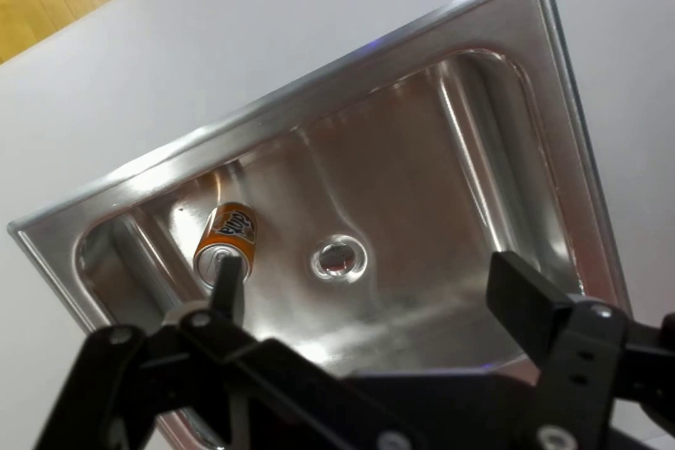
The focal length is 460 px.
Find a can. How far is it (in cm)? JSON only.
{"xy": [229, 233], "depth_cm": 43.7}
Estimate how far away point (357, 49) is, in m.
0.35
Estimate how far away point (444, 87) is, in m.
0.44
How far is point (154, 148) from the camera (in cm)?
37.9
